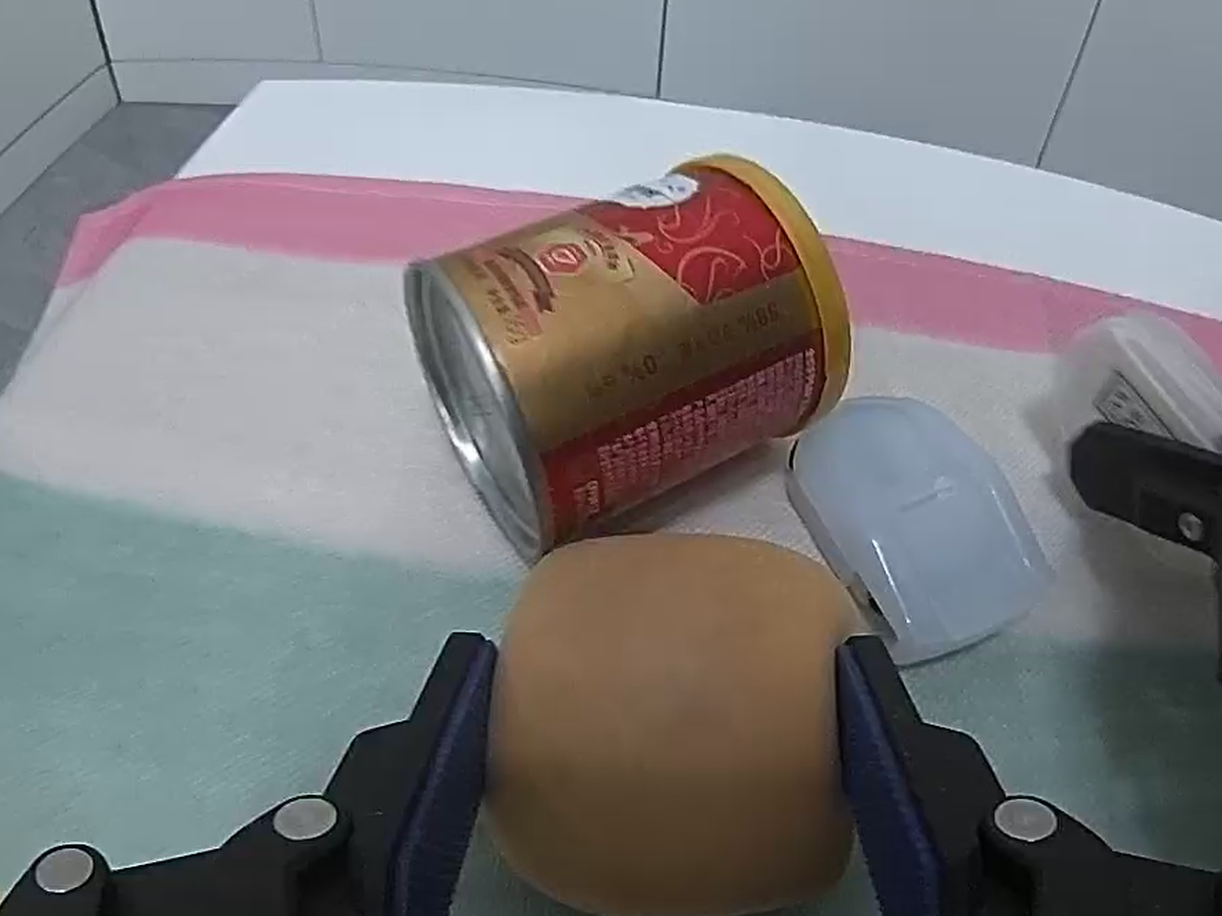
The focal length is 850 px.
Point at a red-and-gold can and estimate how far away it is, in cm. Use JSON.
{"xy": [613, 349], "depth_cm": 12.0}
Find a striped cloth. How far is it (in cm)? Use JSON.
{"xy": [208, 547], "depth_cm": 14.9}
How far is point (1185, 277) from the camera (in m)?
0.230
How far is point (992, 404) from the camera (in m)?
0.188
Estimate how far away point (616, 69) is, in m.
0.937
